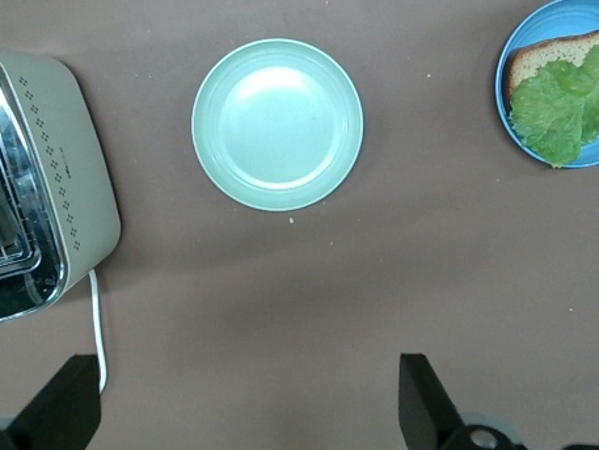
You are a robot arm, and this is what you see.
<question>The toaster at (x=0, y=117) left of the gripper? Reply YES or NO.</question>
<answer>YES</answer>
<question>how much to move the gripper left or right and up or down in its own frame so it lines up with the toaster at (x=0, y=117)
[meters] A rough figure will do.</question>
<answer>left: 0.23m; up: 0.09m</answer>
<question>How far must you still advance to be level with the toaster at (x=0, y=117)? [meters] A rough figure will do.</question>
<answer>0.27m</answer>
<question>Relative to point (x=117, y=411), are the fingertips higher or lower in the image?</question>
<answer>higher</answer>
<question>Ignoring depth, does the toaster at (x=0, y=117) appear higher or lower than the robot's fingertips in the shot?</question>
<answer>higher</answer>
